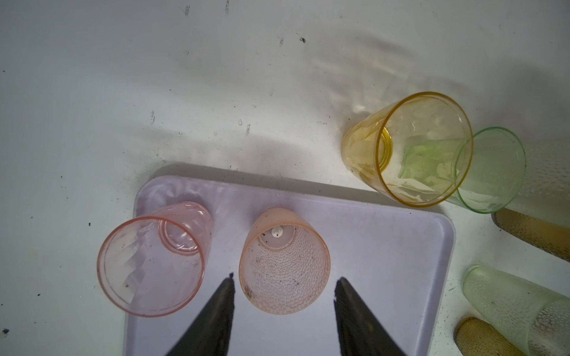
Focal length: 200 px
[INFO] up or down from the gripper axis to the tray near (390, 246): Down.
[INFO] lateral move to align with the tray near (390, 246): 14.0cm to the right.
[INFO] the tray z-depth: 25.9cm.
